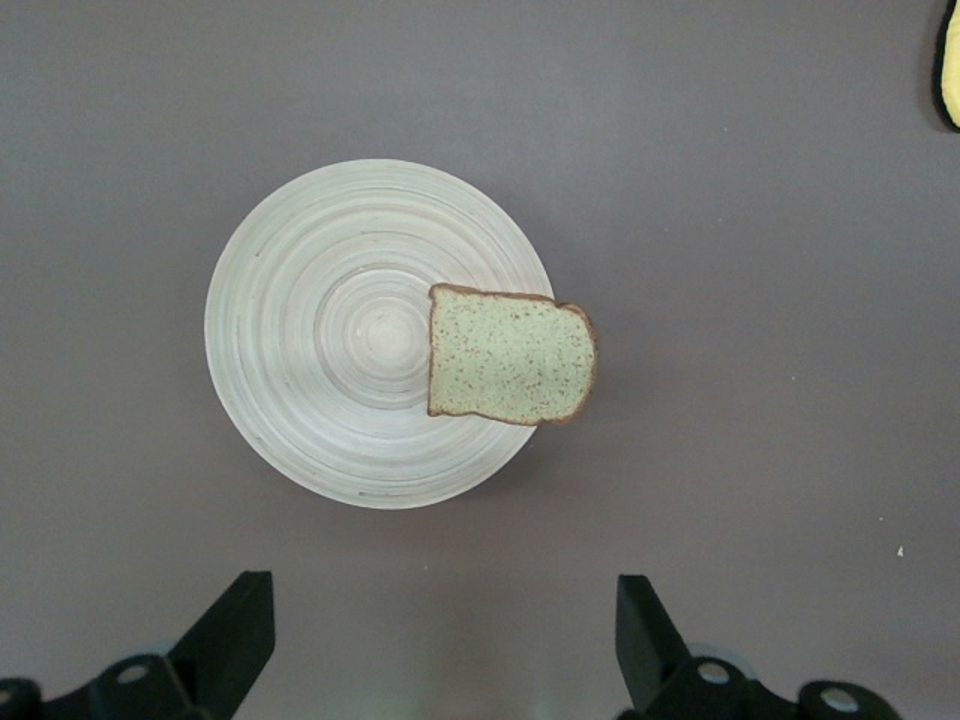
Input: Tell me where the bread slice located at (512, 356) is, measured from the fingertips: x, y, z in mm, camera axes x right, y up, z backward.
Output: (33, 71, -318)
